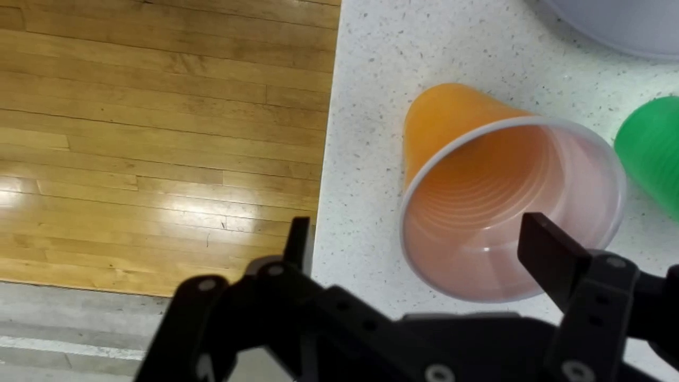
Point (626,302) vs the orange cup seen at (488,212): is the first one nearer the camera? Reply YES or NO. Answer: YES.
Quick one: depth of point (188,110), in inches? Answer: 44.9 inches.
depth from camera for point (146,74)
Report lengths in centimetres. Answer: 109.3 centimetres.
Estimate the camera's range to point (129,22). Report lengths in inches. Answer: 40.4 inches.
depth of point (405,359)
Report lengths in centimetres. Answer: 7.4 centimetres.
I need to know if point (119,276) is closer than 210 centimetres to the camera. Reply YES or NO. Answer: YES.
